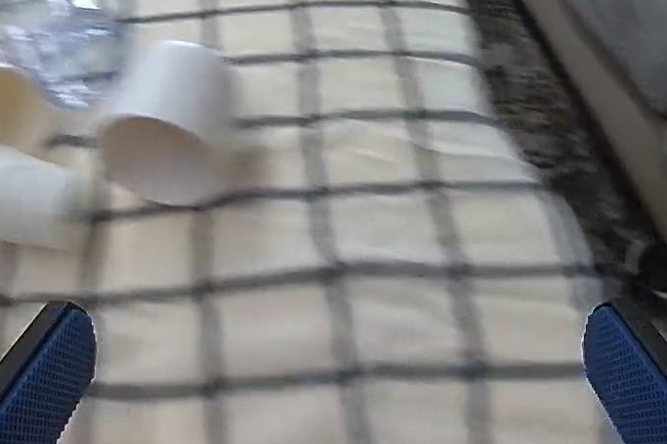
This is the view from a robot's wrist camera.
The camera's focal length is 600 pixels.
(1) A crop window starts centred on the image; to move it farther from the white cup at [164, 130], should it slide left or right?
Solution: right
(2) Should a person facing the camera turn left to look at the white cup?
Solution: no
